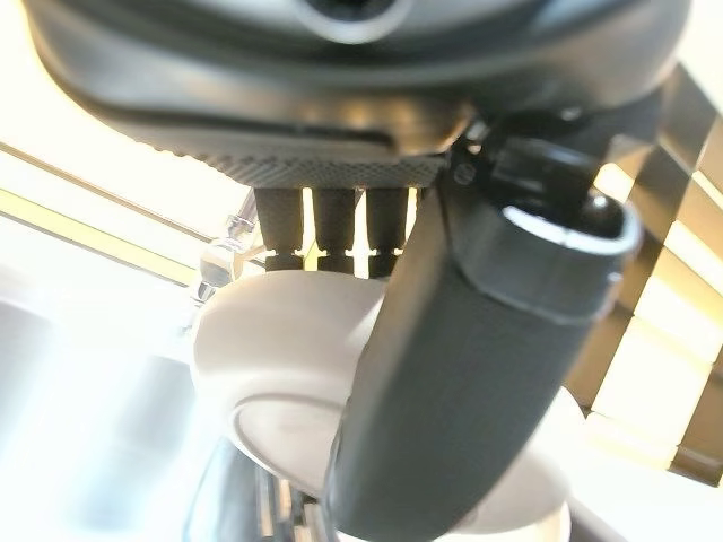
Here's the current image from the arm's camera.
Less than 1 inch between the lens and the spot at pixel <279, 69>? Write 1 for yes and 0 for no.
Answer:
0
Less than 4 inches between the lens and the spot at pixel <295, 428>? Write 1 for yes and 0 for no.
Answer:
0
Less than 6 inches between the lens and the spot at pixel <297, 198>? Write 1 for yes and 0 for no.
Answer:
1
